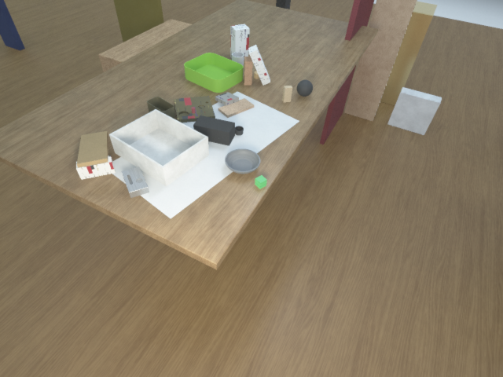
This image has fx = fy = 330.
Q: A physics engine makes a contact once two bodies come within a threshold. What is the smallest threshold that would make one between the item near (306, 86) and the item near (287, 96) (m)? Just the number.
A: 0.041
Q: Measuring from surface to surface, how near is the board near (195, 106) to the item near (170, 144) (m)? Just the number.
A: 0.061
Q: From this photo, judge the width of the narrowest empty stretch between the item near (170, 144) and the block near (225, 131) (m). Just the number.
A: 0.035
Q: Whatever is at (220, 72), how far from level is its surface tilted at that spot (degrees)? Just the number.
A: 1
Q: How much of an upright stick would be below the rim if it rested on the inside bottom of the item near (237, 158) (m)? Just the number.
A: 0.023
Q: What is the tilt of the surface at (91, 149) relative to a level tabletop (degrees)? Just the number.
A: 14
